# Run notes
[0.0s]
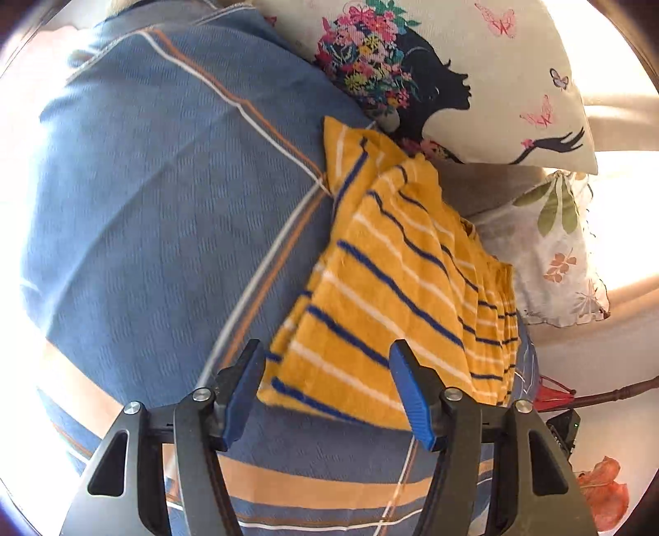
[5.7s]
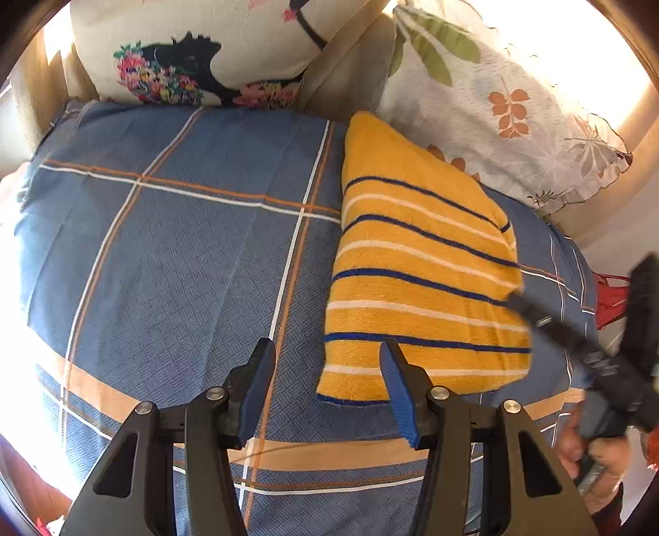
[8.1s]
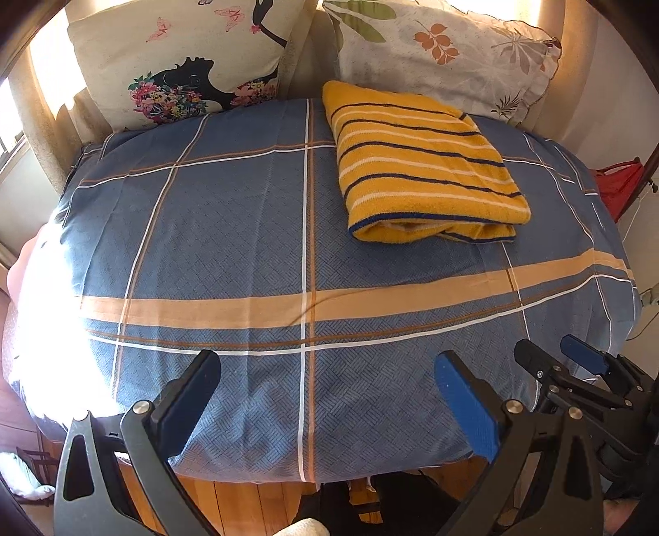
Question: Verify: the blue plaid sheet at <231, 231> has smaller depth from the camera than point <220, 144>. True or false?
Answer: True

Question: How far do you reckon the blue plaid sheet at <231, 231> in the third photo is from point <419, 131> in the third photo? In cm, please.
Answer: About 22.5 cm

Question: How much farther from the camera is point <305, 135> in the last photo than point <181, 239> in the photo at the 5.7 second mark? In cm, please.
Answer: 10.4 cm

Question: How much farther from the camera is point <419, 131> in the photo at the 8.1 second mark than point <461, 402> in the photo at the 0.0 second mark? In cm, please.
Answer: 16.5 cm

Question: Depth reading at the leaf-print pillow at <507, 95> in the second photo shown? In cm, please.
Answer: About 18.9 cm

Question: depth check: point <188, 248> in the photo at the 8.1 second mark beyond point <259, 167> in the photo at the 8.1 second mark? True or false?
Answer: False

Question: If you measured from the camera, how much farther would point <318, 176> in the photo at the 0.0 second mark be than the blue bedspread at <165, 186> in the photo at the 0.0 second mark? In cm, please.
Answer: About 7.1 cm

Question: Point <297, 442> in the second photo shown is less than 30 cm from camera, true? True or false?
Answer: True

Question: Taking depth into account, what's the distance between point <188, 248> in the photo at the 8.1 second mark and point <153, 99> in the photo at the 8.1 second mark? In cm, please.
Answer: About 29.0 cm

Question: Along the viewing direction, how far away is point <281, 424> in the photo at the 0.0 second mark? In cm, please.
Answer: About 12.7 cm

